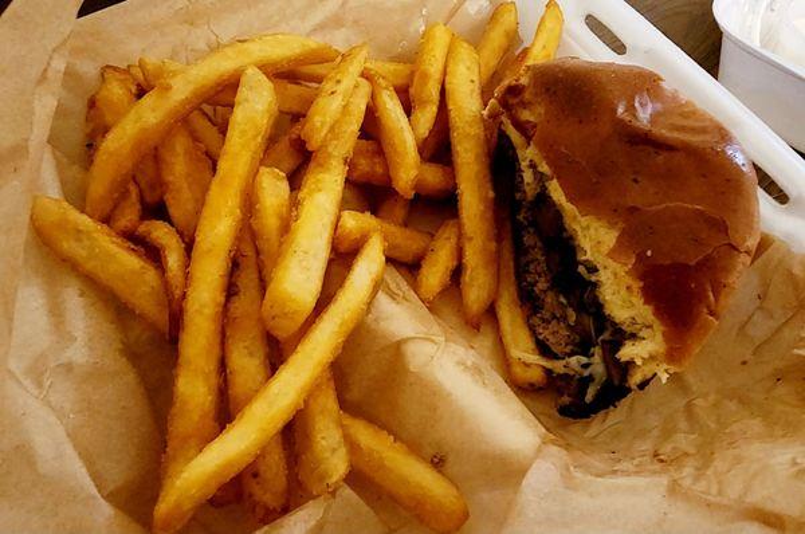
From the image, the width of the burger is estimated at 9.8 centimetres.
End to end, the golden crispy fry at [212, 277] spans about 11.3 centimetres.
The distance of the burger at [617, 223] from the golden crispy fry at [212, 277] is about 12.1 centimetres.
